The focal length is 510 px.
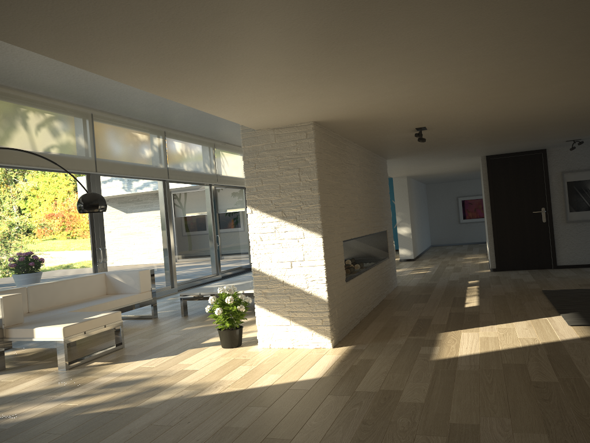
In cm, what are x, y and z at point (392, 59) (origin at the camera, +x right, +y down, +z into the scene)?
(54, -86, 283)

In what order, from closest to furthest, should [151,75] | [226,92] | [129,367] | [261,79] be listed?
[151,75], [261,79], [226,92], [129,367]

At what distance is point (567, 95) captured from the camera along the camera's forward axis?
13.8 feet

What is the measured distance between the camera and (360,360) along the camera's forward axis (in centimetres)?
392

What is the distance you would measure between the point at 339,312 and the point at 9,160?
4.45 metres

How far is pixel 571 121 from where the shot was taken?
223 inches

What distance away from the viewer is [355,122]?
4617 millimetres

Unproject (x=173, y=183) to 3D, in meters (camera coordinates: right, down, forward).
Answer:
(-2.33, -0.60, 9.81)

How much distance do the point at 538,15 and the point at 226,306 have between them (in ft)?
11.1

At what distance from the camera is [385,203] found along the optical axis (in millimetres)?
7442

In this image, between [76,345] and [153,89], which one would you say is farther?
[76,345]

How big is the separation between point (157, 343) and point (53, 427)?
6.94ft

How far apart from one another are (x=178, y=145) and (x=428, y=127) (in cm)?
586

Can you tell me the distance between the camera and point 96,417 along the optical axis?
3.15 m

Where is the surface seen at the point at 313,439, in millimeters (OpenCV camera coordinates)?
(91, 1131, 2573)

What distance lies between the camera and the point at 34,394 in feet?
12.3

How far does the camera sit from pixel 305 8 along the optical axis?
2.07 m

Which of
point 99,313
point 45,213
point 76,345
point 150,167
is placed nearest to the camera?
point 99,313

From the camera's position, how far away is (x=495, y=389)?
3062 mm

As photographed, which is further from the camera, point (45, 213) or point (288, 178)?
point (45, 213)

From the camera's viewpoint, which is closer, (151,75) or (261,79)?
(151,75)

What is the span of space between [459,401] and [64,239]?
19.2 ft

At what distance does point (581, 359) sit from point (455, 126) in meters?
2.62
